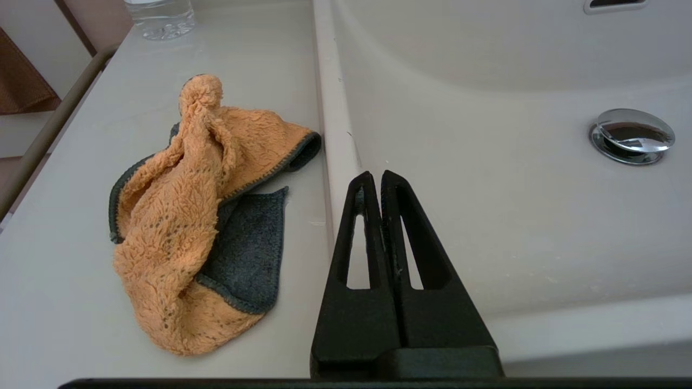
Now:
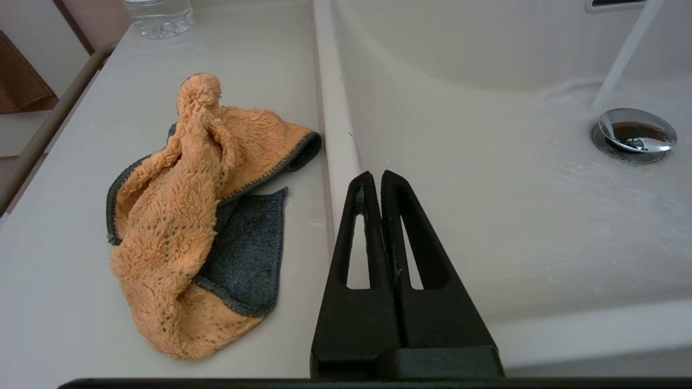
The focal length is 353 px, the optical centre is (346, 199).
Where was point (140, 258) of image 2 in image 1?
[142, 256]
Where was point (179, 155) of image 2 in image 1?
[182, 155]
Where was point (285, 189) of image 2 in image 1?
[285, 188]
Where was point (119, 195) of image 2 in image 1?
[122, 194]
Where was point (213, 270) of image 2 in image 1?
[214, 268]
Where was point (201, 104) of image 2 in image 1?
[203, 104]
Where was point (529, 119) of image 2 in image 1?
[527, 119]
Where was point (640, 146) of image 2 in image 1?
[638, 146]
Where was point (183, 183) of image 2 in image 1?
[185, 182]
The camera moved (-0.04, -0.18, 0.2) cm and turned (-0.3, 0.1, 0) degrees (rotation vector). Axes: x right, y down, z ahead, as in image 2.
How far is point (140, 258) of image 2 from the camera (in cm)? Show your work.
In image 1: (142, 256)
Lens distortion: small
With the camera's turn undone = (142, 256) rotated by (0.3, -0.1, 0) degrees = (141, 254)
Parallax in y = 254 − 258 = -4 px, too small to triangulate
Estimated depth ≈ 16.8 cm
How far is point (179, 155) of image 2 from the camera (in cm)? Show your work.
In image 1: (182, 155)
Lens distortion: small
With the camera's turn undone = (182, 155) rotated by (0.3, -0.1, 0) degrees = (181, 153)
Parallax in x = 181 − 179 = 2 px, too small to triangulate
Estimated depth ≈ 18.5 cm
